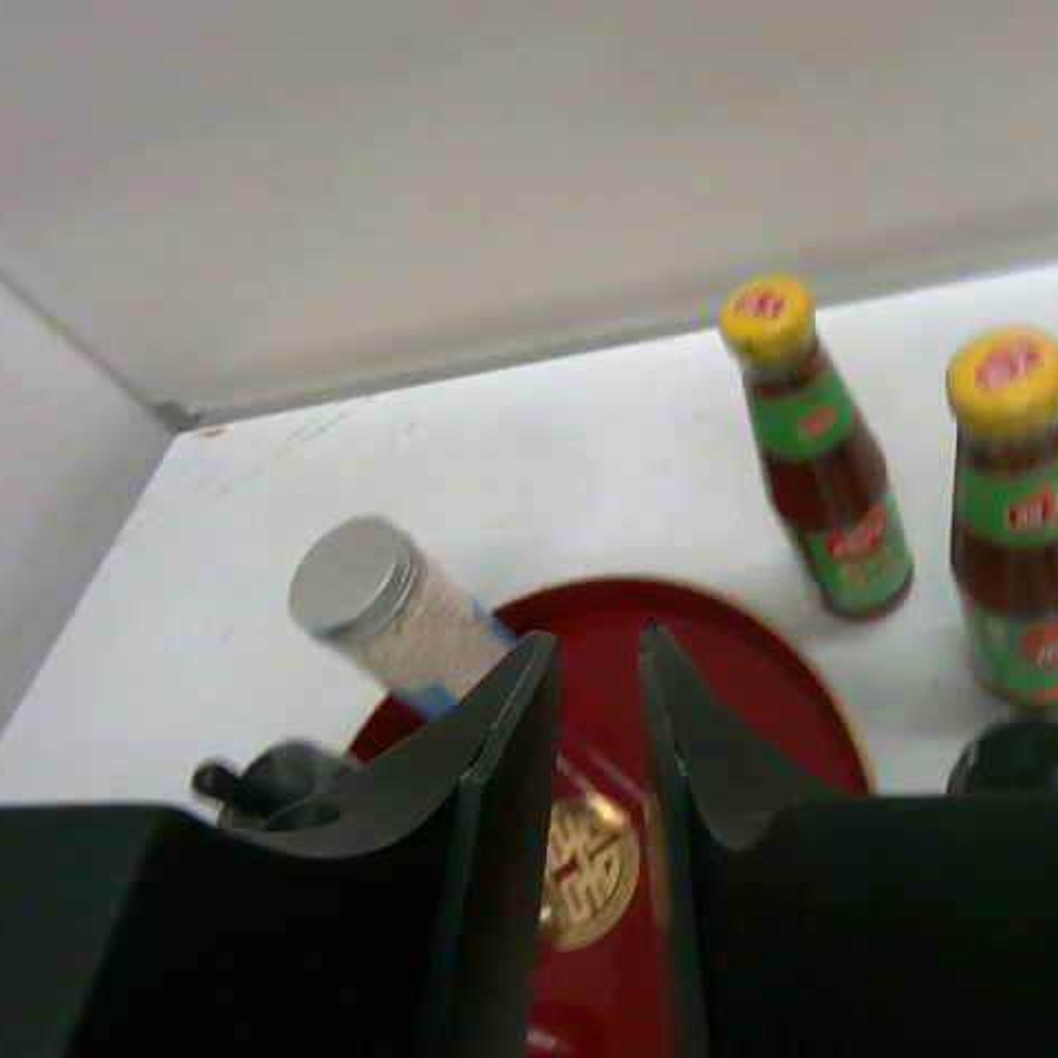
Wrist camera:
Determine whether the sauce bottle at x=825, y=463 is narrower than 2 cm. Answer: no
The silver-lidded shaker at x=369, y=594 is how far from the camera? Reply in plain English. Answer: Approximately 35 cm.
